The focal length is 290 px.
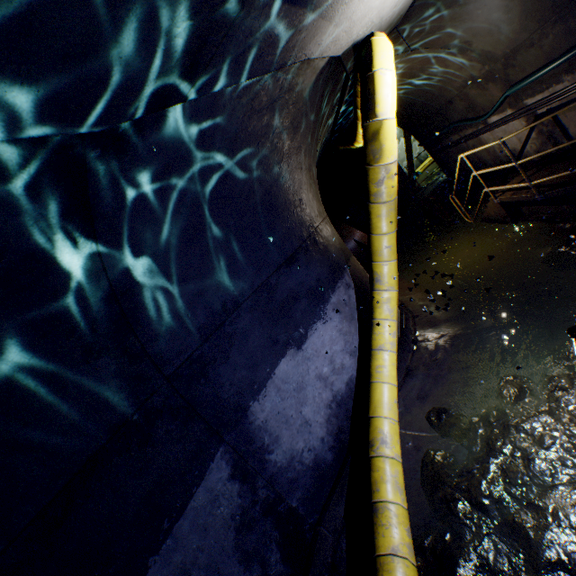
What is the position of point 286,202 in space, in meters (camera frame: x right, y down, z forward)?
(-0.02, -1.28, 4.29)

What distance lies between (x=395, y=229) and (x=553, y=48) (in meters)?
4.07

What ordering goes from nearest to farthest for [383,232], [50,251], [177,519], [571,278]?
[50,251] → [177,519] → [383,232] → [571,278]

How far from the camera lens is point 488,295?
563 centimetres

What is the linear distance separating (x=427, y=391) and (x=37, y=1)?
5254mm

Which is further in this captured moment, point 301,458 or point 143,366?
point 301,458

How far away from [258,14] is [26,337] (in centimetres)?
274

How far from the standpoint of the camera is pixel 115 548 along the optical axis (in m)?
2.23

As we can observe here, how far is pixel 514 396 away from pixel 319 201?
4.17 meters

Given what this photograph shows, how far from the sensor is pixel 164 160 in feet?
8.16

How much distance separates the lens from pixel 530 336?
426 centimetres

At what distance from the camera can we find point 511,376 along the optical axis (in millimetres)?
3719

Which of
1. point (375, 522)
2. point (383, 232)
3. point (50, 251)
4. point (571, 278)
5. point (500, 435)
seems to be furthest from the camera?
point (571, 278)

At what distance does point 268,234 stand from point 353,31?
2583 mm

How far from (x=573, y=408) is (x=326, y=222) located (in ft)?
13.6

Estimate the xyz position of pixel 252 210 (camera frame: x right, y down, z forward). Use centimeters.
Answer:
(-47, -102, 377)

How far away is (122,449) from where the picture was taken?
2.51 m

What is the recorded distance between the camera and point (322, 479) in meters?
3.69

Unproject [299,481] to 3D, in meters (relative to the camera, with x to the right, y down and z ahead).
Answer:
(0.14, 2.36, 3.52)

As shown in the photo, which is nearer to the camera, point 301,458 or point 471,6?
point 301,458

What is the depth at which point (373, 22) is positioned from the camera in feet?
12.0

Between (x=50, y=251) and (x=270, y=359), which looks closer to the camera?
(x=50, y=251)

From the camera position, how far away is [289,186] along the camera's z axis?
4.30 m
